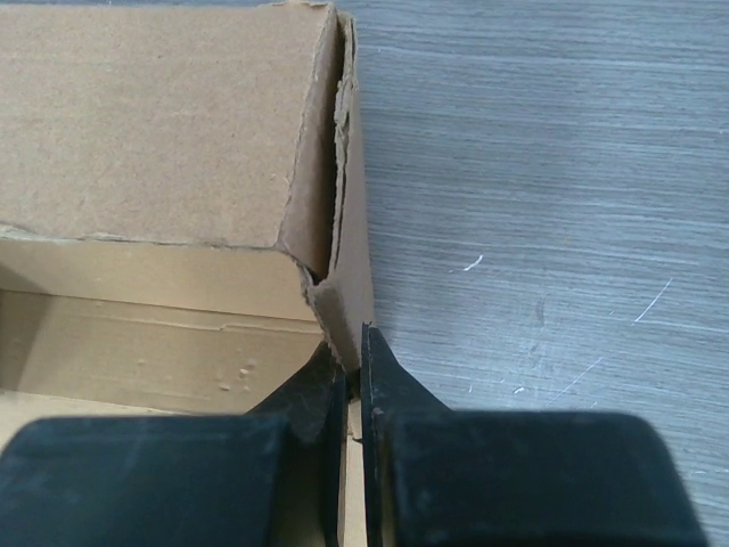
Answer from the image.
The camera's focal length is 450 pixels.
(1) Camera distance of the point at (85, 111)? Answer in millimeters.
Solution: 75
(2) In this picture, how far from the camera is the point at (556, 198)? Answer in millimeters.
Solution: 230
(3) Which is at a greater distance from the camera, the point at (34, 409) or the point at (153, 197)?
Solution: point at (34, 409)
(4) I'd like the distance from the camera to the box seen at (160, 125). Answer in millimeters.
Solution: 73
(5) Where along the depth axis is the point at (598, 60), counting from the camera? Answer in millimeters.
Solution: 221
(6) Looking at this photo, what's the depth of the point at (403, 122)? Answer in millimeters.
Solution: 237
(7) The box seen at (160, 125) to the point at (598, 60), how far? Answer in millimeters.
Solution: 229
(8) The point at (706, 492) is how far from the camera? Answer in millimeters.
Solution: 229
